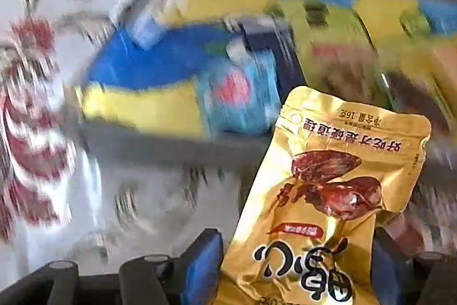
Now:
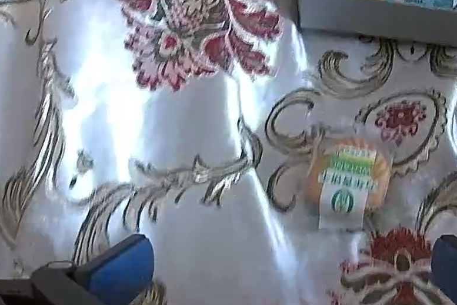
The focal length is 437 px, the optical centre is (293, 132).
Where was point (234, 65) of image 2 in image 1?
[16, 224]
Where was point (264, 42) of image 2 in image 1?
[50, 185]
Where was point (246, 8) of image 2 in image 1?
[28, 146]
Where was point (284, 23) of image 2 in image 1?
[74, 153]
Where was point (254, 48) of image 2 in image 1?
[39, 195]
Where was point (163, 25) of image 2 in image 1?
out of view
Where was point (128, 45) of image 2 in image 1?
out of view
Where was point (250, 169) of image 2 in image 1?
out of view
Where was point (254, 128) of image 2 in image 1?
hidden
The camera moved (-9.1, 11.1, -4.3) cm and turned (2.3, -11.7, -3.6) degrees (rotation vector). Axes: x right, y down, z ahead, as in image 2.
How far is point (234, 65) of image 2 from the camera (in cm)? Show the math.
In image 1: (16, 224)
Lens distortion: too large to triangulate
Depth by eye ≈ 31.4 cm
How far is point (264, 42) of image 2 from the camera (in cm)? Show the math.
In image 1: (50, 185)
Lens distortion: too large to triangulate
Depth by eye ≈ 34.1 cm
